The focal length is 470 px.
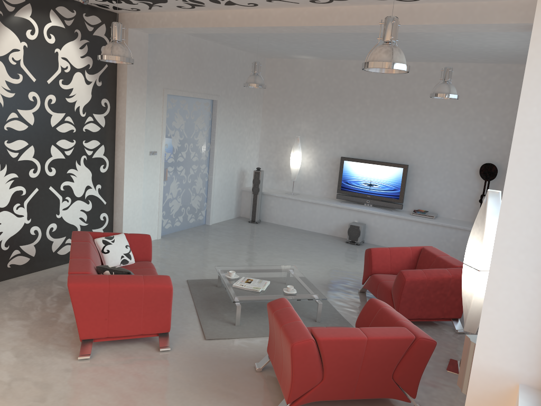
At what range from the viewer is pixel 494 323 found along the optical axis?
211 centimetres

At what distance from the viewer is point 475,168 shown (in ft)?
28.2

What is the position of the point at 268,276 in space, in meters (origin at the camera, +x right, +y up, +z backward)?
(-0.03, -0.92, -5.87)

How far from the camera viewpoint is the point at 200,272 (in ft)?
21.9

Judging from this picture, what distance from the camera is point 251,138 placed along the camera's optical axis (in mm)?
10348

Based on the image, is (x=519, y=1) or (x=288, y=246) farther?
(x=288, y=246)

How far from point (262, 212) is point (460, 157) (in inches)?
162

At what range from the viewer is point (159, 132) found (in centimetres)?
776

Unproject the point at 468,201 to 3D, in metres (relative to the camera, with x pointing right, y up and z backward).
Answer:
(3.69, 0.03, -8.72)

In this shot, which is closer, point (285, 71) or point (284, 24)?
point (284, 24)

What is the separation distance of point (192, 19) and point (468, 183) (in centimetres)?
573

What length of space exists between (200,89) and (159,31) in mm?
1952

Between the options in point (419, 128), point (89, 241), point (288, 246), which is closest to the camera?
point (89, 241)

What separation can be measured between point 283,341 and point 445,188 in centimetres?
633

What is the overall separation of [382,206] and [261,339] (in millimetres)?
5163

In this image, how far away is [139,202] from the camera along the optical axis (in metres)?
7.32

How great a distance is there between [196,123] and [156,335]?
5.03 m

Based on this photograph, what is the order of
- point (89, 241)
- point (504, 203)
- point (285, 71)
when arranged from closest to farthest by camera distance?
point (504, 203) < point (89, 241) < point (285, 71)

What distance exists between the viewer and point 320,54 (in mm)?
8955

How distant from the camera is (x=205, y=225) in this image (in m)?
9.40

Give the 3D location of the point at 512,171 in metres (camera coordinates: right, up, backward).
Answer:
(1.03, 0.14, -2.00)

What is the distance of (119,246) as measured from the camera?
18.1 feet

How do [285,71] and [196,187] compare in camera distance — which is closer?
[196,187]
